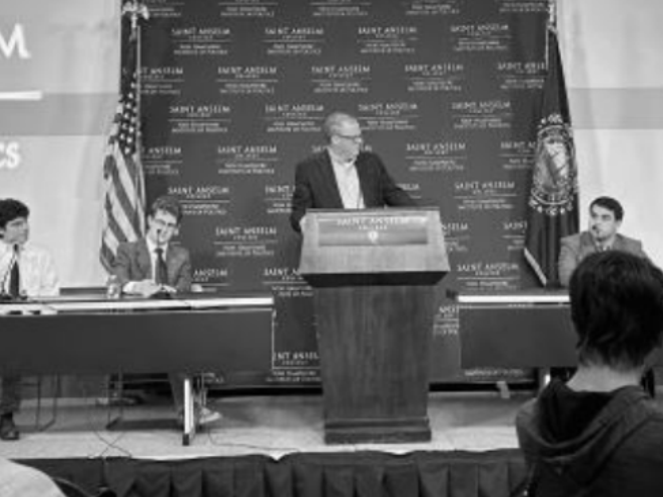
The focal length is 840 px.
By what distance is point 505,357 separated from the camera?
390 cm

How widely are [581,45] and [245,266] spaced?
2.66 metres

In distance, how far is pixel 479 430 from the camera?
410 centimetres

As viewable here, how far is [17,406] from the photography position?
14.1ft

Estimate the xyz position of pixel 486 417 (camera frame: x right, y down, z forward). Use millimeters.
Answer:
(837, 910, 4510)

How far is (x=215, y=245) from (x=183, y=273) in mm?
729

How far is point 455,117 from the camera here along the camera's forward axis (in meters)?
5.36

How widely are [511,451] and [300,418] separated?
1422 mm

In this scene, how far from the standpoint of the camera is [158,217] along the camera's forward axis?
448cm

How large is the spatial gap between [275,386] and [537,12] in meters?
2.91

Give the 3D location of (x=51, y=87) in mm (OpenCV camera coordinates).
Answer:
(-1821, -1045, 5536)

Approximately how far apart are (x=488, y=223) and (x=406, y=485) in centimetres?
235

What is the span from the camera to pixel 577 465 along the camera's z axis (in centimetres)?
133

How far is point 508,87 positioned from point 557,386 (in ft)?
13.8

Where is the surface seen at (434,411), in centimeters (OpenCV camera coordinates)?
(58, 92, 472)

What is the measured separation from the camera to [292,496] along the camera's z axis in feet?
11.2

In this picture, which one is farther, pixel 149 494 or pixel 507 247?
pixel 507 247

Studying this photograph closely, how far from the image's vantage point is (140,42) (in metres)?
5.33

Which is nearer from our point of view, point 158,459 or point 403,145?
point 158,459

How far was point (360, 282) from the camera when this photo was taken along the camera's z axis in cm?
372

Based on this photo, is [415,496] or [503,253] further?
[503,253]
